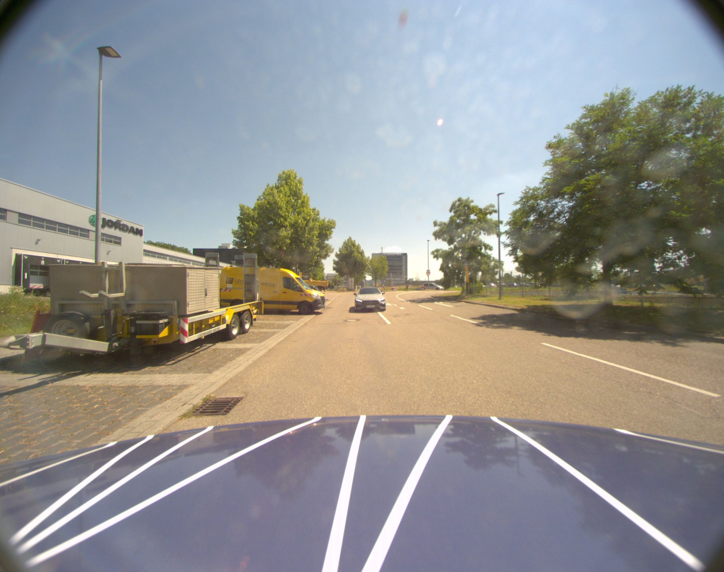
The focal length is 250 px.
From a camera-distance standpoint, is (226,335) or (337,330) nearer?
(226,335)

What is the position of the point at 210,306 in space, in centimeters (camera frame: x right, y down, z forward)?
(-371, 43, 617)

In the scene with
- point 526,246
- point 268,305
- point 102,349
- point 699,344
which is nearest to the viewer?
point 102,349

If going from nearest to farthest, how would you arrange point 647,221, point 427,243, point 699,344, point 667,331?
point 699,344, point 667,331, point 647,221, point 427,243

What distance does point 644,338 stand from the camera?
22.1 ft

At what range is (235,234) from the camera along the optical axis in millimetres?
15724

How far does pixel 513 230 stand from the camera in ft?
36.8

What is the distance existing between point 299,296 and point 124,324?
913cm

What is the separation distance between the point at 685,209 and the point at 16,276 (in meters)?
46.3

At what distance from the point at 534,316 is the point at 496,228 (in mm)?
13954

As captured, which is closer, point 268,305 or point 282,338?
point 282,338

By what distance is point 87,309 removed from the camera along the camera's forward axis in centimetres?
492

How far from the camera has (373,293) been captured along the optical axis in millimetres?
17794

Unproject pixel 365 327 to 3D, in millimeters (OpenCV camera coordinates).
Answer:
(69, 1548, 10210)

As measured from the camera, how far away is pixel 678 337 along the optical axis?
6.35m

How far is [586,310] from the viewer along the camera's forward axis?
35.2ft

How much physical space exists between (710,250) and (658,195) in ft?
8.15

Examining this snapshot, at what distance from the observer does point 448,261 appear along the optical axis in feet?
76.1

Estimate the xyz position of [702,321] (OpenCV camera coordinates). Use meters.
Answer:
(10.16, 0.98, 7.61)

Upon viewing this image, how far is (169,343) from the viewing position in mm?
5069

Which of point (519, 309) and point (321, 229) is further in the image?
point (321, 229)

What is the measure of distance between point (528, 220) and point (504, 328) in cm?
589

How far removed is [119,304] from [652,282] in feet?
47.6
